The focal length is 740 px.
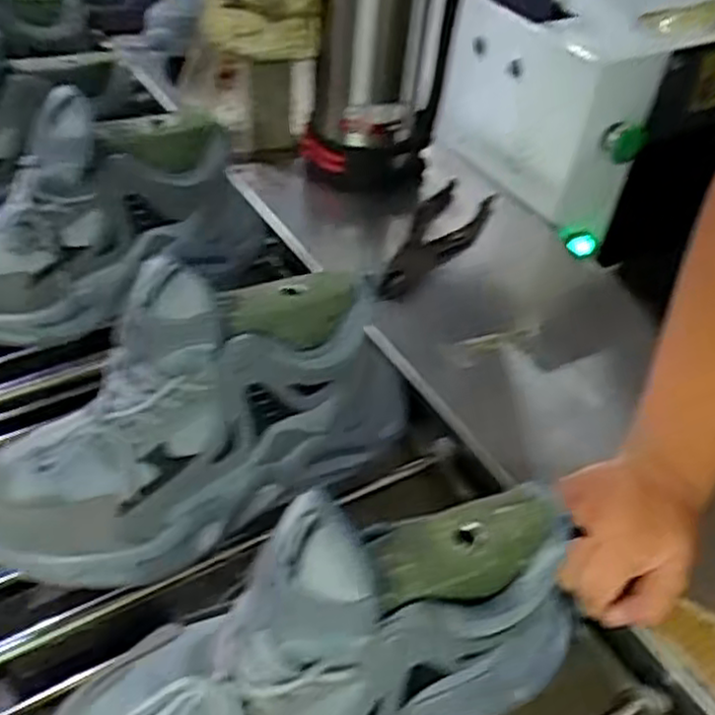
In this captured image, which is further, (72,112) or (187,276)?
(72,112)

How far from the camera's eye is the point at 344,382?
50.8cm

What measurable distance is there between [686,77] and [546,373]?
390mm

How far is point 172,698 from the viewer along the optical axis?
331mm

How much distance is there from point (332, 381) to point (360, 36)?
1.399 feet

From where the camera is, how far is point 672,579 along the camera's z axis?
0.450 metres

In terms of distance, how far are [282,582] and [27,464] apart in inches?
8.14

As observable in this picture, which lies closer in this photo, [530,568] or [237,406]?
[530,568]

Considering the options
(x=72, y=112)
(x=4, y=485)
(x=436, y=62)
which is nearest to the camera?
(x=4, y=485)

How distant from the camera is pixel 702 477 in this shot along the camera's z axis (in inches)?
18.27

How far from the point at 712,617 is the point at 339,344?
28.7cm

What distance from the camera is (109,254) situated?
614 mm

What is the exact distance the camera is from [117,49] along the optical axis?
1.014 metres

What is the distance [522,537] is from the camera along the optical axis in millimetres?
367

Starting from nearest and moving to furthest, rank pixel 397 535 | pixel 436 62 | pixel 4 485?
1. pixel 397 535
2. pixel 4 485
3. pixel 436 62

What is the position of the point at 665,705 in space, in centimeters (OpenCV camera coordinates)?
(18.6, 21.1, 45.2)

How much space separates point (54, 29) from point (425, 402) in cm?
63.7

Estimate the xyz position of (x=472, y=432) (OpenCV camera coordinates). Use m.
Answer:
(0.088, 0.057, 0.570)

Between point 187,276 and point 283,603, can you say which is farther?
point 187,276

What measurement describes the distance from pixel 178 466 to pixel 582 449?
298 mm

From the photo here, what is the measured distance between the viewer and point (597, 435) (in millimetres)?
569

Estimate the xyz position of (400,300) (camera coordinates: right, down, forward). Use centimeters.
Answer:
(3.8, -5.0, 65.8)

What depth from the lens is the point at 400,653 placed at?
338 mm
